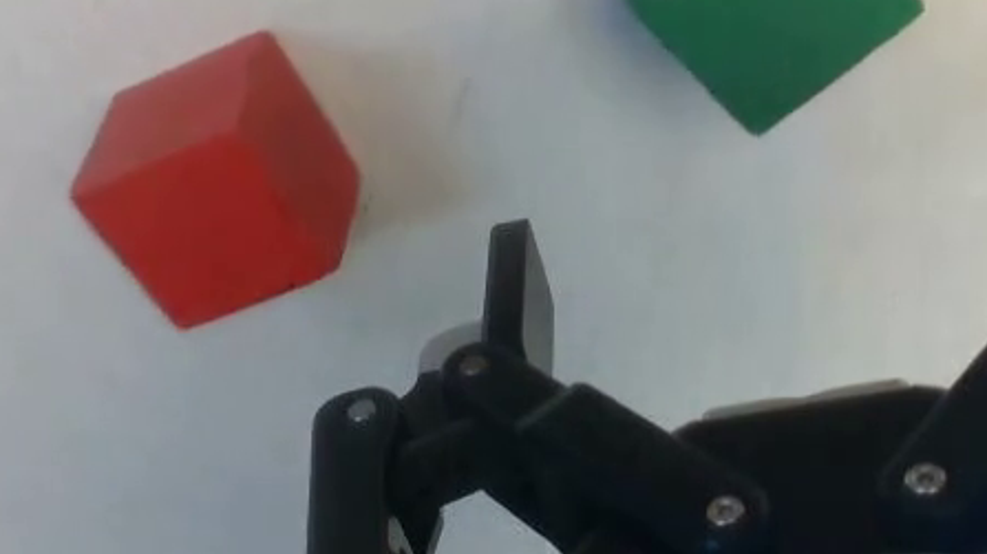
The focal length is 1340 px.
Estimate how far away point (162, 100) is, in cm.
35.1
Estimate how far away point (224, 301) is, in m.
0.35
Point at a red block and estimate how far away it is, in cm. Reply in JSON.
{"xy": [219, 182], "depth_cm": 32.9}
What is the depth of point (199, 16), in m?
0.35
